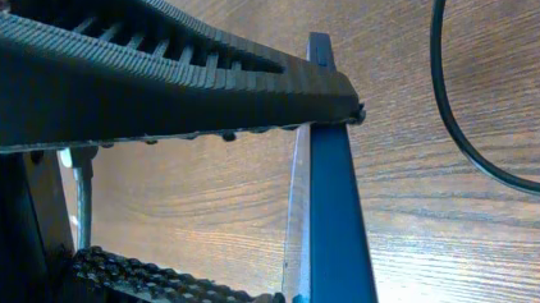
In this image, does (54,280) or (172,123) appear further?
(54,280)

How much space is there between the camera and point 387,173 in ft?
0.708

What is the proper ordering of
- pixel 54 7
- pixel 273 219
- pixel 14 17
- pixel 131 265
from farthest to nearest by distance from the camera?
pixel 273 219
pixel 131 265
pixel 54 7
pixel 14 17

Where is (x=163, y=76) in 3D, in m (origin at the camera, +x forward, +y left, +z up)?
(0.064, 0.016, 0.011)

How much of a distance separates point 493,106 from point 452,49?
0.109 feet

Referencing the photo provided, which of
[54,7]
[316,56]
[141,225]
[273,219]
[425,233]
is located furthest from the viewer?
[141,225]

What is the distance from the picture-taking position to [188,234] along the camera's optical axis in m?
0.433

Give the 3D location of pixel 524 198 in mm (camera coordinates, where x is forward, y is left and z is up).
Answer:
(158, -103, -19)

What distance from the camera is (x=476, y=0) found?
17.2cm

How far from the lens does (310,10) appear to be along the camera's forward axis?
0.261 metres

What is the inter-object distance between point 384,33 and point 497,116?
75mm

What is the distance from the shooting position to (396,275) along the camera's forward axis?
0.214m

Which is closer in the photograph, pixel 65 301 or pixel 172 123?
pixel 172 123

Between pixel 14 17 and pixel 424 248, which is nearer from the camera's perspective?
pixel 14 17

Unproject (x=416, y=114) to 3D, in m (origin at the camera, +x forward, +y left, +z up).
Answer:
(0.199, -0.072, 0.018)

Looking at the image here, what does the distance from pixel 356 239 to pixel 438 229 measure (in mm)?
148

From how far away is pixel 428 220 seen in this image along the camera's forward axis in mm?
197

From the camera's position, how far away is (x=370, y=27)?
22.1 centimetres

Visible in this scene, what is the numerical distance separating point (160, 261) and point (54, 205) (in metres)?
0.398

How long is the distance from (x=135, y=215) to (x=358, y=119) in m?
0.535

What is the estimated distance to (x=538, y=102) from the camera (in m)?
0.153

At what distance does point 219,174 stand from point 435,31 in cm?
24.2

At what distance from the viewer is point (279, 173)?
0.968 feet
